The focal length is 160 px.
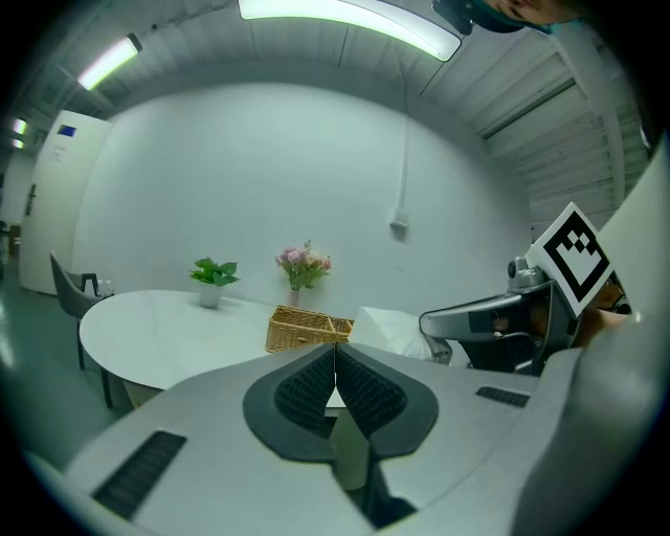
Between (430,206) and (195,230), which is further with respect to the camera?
(430,206)

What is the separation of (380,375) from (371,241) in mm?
796

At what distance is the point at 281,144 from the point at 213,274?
0.766m

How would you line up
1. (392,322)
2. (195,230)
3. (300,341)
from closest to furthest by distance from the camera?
1. (392,322)
2. (300,341)
3. (195,230)

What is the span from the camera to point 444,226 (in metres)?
0.898

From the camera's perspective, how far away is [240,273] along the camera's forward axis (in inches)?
28.18

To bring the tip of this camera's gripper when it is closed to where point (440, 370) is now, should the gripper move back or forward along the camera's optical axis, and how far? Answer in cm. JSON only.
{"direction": "back", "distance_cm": 5.0}

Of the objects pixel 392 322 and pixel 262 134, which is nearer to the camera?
pixel 392 322

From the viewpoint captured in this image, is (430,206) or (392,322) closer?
(392,322)

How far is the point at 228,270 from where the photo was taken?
0.560 meters

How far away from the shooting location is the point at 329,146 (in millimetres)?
773

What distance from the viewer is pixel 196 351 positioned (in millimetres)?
274

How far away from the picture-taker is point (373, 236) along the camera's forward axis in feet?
2.685

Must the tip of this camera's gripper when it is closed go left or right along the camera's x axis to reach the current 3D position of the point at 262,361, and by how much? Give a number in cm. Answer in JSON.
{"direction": "left", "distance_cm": 4.5}

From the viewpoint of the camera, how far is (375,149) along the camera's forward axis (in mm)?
817

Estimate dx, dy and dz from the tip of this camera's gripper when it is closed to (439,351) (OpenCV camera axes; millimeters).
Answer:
(109, 42, 38)

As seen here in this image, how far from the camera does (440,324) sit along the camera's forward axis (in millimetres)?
142

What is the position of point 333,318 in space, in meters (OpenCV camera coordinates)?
(-0.007, 0.181, 0.536)

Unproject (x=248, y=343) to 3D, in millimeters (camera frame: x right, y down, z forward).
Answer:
(-243, 216, 387)

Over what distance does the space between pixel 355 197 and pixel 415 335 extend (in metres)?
0.783

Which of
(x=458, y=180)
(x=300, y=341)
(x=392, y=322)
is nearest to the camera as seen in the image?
(x=392, y=322)

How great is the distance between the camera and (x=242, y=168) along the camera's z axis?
0.702 m

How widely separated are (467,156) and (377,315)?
1.658 meters

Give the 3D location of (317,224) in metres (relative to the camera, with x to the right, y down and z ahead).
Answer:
(-0.088, -0.212, 0.771)

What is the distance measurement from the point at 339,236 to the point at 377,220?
22.8 centimetres

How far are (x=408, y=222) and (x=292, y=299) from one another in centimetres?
75.4

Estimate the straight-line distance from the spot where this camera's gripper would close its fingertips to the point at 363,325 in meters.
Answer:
0.082
